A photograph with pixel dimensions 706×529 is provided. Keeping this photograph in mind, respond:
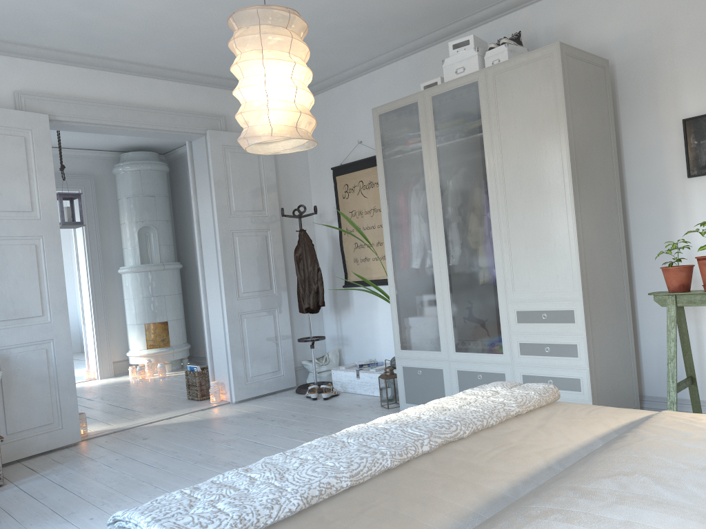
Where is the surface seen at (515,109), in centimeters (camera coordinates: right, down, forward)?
(94, -96, 353)

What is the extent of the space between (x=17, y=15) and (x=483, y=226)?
14.3ft

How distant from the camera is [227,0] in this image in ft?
12.6

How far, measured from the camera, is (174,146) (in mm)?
7738

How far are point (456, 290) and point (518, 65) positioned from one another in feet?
11.7

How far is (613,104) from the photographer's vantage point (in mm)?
3852

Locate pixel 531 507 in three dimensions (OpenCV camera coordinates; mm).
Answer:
(325, 421, 1111)

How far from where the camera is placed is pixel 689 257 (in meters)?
3.60

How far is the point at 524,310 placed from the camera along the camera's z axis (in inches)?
141

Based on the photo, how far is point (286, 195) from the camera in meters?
5.82

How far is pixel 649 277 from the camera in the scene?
12.4ft

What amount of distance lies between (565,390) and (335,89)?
3.53 metres

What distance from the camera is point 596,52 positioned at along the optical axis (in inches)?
154

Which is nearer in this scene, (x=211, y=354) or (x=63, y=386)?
(x=63, y=386)

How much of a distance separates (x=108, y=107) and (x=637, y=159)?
12.3 feet

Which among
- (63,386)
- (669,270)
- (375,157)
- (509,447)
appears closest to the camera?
(509,447)

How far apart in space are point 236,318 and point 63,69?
2.33m

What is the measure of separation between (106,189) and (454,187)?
4327mm

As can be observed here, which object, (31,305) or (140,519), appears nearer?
(140,519)

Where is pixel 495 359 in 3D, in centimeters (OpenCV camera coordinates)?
(87, 52, 375)

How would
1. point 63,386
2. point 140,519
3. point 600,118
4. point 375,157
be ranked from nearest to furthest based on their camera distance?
point 140,519, point 600,118, point 63,386, point 375,157

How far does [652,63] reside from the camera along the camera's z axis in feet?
12.0

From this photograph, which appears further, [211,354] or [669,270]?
[211,354]
